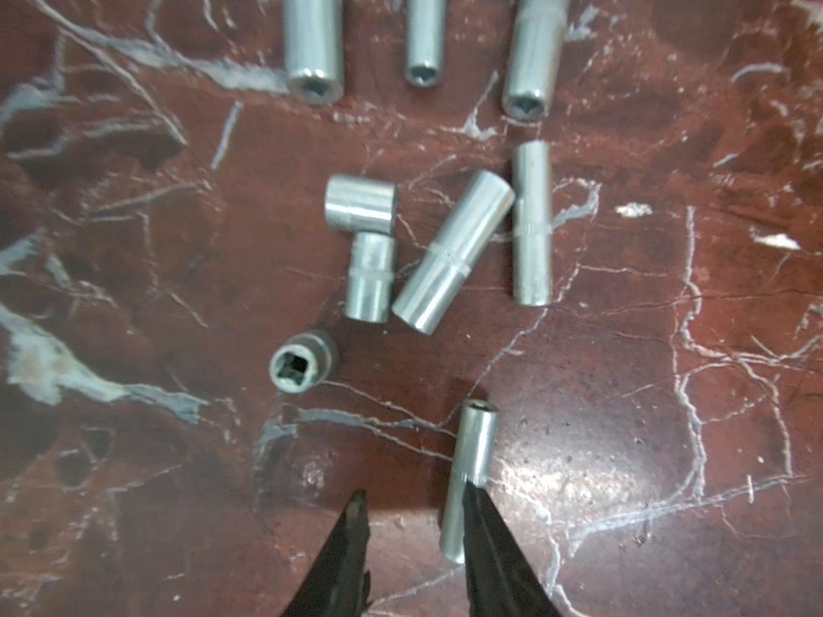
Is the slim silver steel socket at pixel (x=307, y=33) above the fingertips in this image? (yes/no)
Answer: yes
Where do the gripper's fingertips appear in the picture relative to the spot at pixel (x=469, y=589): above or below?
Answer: above
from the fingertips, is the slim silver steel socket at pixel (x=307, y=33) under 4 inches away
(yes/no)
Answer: no
